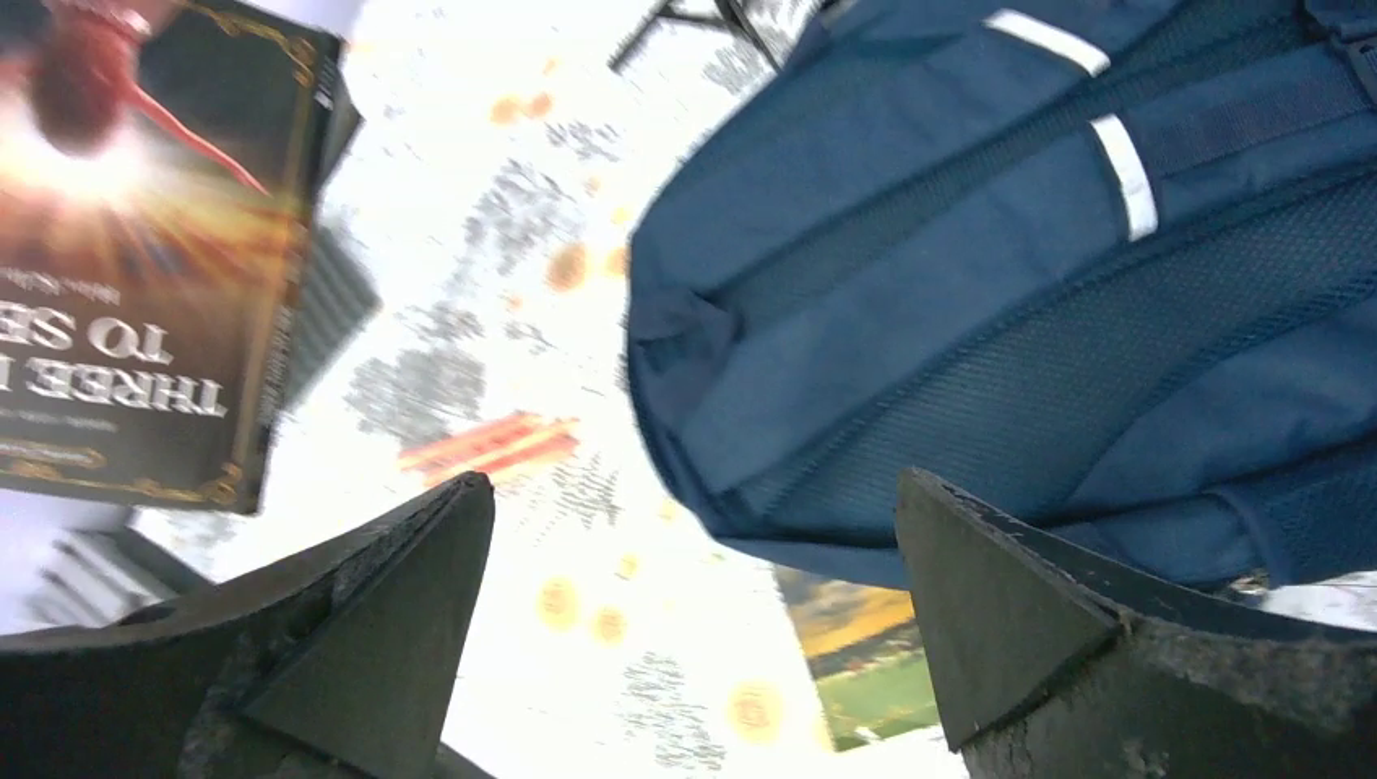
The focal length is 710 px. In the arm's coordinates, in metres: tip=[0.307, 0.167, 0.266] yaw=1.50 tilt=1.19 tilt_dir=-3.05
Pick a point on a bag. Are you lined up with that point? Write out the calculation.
Bag: pixel (1005, 252)
Going straight down, the gripper lands at: (862, 547)
Error right in the picture ≈ 0.077 m
Error up in the picture ≈ 0.133 m
Picture right, in the arm's axes = (cos(yaw), sin(yaw)) = (cos(1.50), sin(1.50)) = (0.071, 0.997)
Picture up, in the arm's axes = (-sin(yaw), cos(yaw)) = (-0.997, 0.071)
Move = error right · picture right + error up · picture up = 0.077 · (0.071, 0.997) + 0.133 · (-0.997, 0.071) = (-0.127, 0.086) m
Target = tip + move = (0.307, 0.167) + (-0.127, 0.086) = (0.180, 0.253) m
Length of the move = √((-0.127)² + 0.086²) = 0.153 m
Lined up (within 0.02 m)? 0.153 ≥ 0.02, so no
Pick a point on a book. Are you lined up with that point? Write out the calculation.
Book: pixel (174, 112)
Going straight down, the gripper lands at: (862, 547)
Error right in the picture ≈ -0.230 m
Error up in the picture ≈ 0.168 m
Picture right, in the arm's axes = (cos(yaw), sin(yaw)) = (cos(1.50), sin(1.50)) = (0.071, 0.997)
Picture up, in the arm's axes = (-sin(yaw), cos(yaw)) = (-0.997, 0.071)
Move = error right · picture right + error up · picture up = -0.230 · (0.071, 0.997) + 0.168 · (-0.997, 0.071) = (-0.184, -0.217) m
Target = tip + move = (0.307, 0.167) + (-0.184, -0.217) = (0.123, -0.050) m
Length of the move = √((-0.184)² + (-0.217)²) = 0.285 m
Lined up (within 0.02 m)? 0.285 ≥ 0.02, so no
